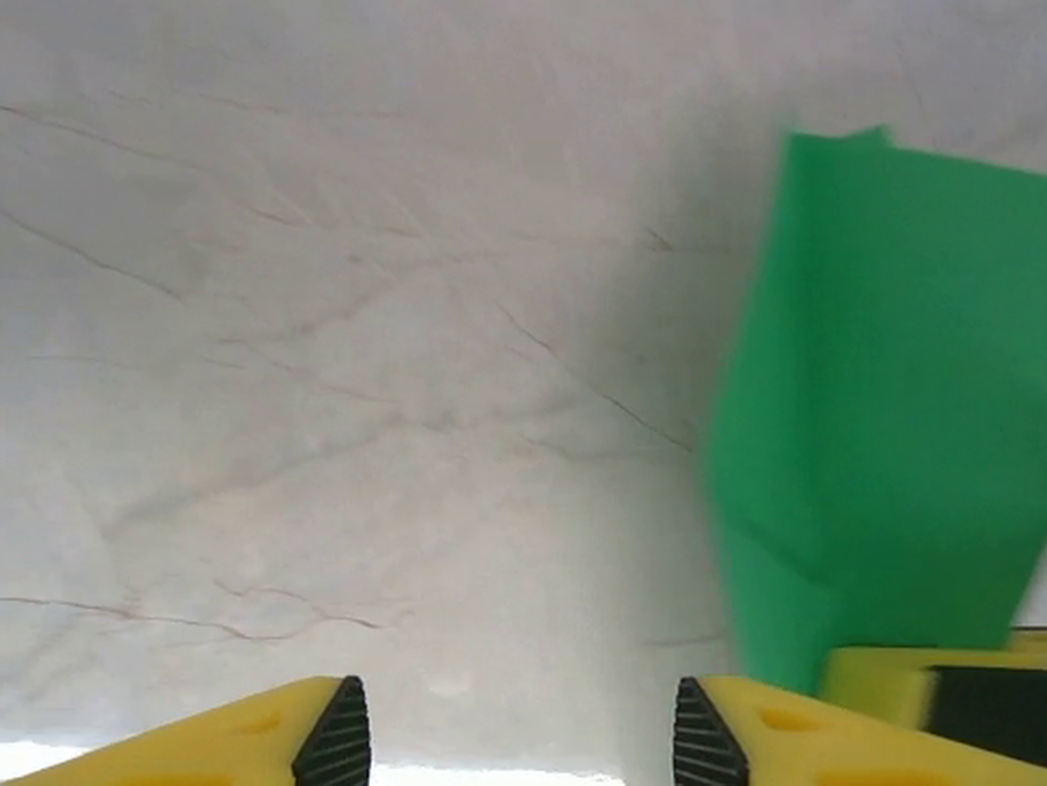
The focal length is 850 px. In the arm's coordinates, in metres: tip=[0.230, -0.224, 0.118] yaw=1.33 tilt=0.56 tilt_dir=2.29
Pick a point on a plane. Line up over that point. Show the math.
Plane: at (925, 398)
Spot straight below the gripper: (359, 556)
Offset right in the picture: about 0.112 m
Offset up in the picture: about 0.035 m
Picture right, in the arm's axes = (cos(yaw), sin(yaw)) = (cos(1.33), sin(1.33)) = (0.238, 0.971)
Picture up, in the arm's axes = (-sin(yaw), cos(yaw)) = (-0.971, 0.238)
Move = offset right * picture right + offset up * picture up = 0.112 * (0.238, 0.971) + 0.035 * (-0.971, 0.238) = (-0.007, 0.117) m
Target = tip + move = (0.230, -0.224) + (-0.007, 0.117) = (0.223, -0.107) m
Distance to move = sqrt((-0.007)^2 + 0.117^2) = 0.117 m
Lined up already (within 0.02 m)? 0.117 >= 0.02, so no
